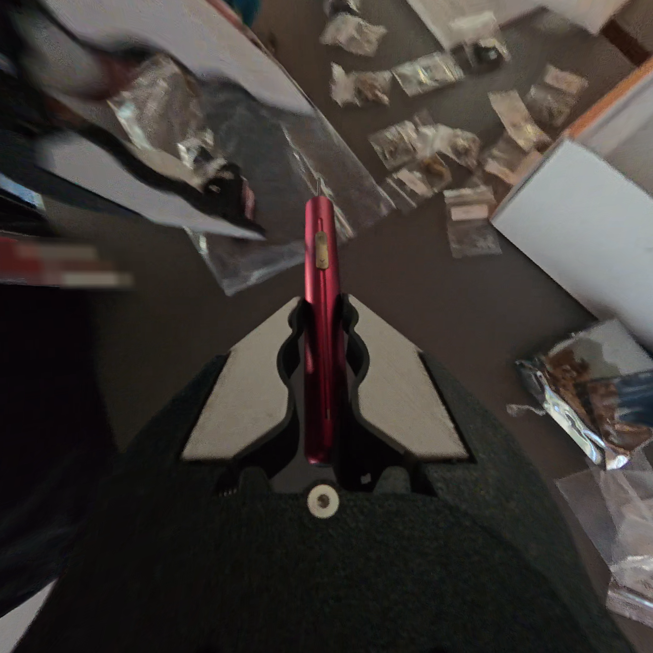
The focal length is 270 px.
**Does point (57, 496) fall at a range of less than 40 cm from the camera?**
Yes.

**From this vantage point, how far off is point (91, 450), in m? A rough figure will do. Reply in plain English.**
The range from the camera to point (91, 450) is 0.23 m.

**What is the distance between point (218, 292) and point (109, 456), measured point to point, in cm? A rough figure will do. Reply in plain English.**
The real-world distance between point (218, 292) and point (109, 456) is approximately 17 cm.

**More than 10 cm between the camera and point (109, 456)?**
Yes.

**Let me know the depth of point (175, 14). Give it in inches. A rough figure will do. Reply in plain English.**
From where the picture was taken, point (175, 14) is about 4 in away.

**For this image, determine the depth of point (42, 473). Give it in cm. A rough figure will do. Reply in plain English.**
The camera is separated from point (42, 473) by 21 cm.

